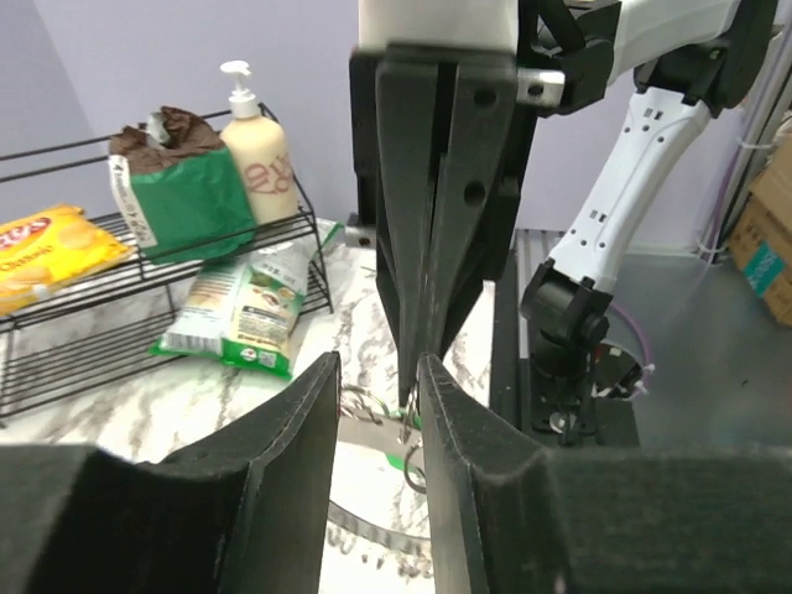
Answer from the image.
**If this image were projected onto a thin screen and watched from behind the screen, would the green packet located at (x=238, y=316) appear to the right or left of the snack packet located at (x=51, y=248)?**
left

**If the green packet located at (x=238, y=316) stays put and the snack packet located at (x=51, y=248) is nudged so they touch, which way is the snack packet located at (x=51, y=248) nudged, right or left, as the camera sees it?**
right

